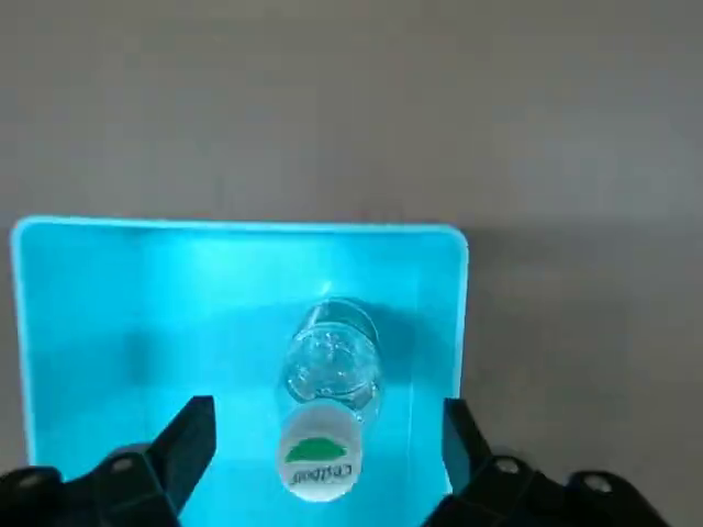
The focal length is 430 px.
Q: is the spot at pixel <170, 235> further away than 20 centimeters from cam
Yes or no?
A: Yes.
Q: How much more distant than the spot at pixel <26, 365> is the spot at pixel <198, 71> (centimeters)? A rough figure will do.
A: 7 centimeters.
Q: Judging by depth only, is the bottle @ <330, 368> nearer to the viewer than the spot at pixel <580, 469>? Yes or no?
A: Yes.
Q: I'd like the distance from the camera to the spot at pixel <196, 150>. (Unit: centimeters) A rough figure will do.
A: 31 centimeters.
